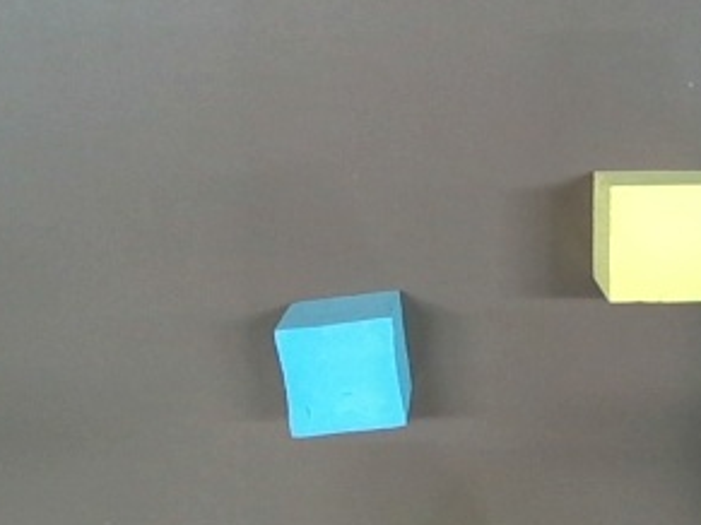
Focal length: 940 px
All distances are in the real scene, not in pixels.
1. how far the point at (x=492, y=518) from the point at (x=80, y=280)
They're about 27.8 cm apart.
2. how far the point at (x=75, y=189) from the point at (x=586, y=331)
They're about 29.8 cm apart.
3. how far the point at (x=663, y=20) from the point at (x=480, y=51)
They're about 9.8 cm apart.
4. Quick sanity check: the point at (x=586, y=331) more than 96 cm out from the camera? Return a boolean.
False
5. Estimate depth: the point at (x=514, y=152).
The camera is 50.5 cm from the point at (x=514, y=152).
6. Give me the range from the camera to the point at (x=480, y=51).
It's roughly 49.6 cm from the lens.
